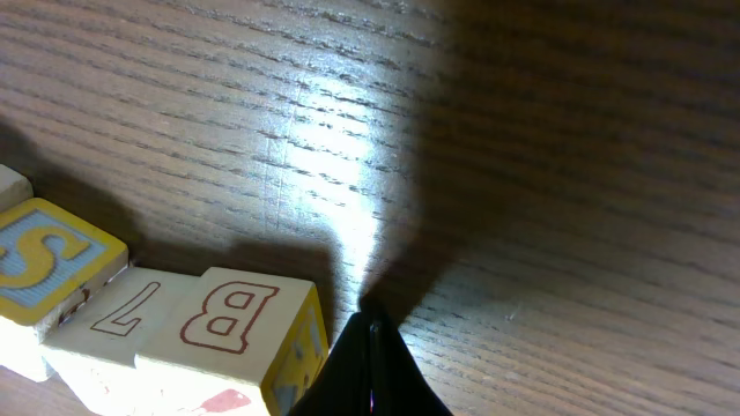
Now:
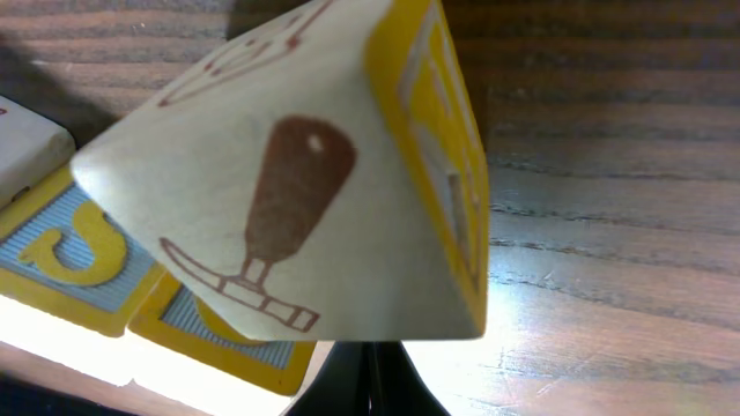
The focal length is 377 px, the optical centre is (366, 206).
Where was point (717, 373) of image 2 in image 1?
out of view
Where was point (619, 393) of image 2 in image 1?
out of view
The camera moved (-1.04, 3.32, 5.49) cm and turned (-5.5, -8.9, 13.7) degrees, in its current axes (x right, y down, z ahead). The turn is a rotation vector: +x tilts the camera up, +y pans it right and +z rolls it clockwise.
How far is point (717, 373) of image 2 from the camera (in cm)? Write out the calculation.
Match in image 1: out of view, so can't triangulate
Depth ≈ 7.7 cm
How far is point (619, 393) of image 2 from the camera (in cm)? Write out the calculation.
Match in image 1: out of view, so can't triangulate
Depth ≈ 9.1 cm
